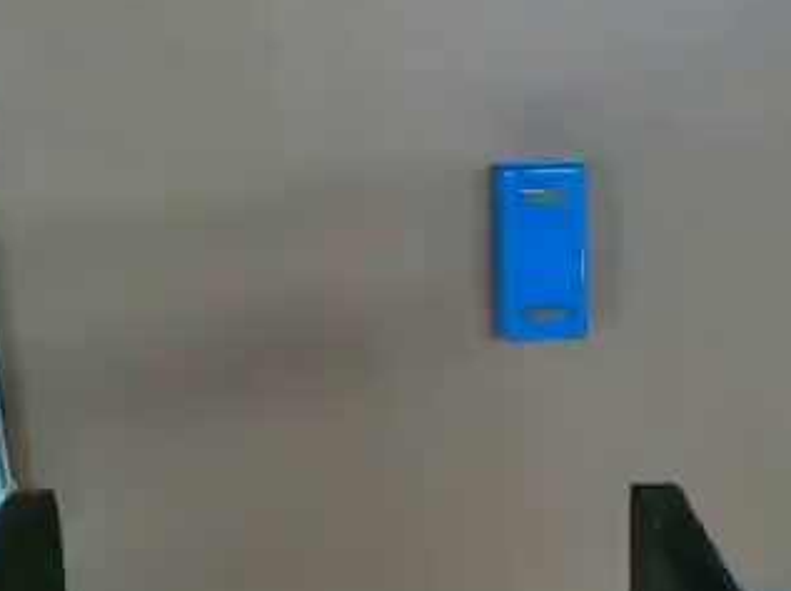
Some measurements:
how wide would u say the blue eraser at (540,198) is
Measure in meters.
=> 0.057
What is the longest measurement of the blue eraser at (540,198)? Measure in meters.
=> 0.110
